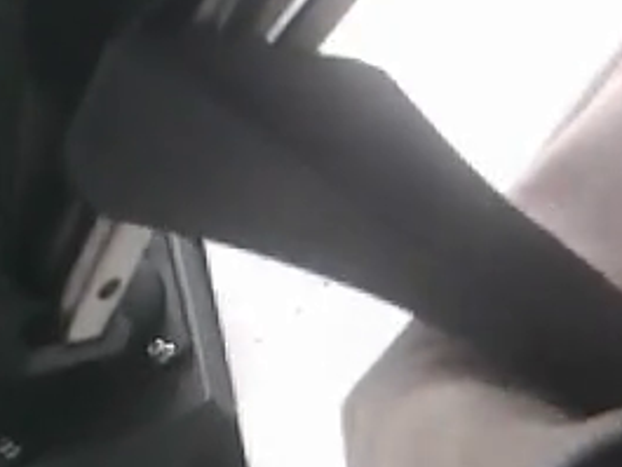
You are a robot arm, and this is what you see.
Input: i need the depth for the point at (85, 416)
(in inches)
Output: ~18.5 in
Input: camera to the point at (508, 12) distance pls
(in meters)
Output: ~0.482 m
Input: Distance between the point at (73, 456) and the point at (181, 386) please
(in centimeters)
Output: ~5.3 cm
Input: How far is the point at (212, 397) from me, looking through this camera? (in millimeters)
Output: ~441 mm
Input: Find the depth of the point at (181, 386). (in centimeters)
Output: ~45.5 cm
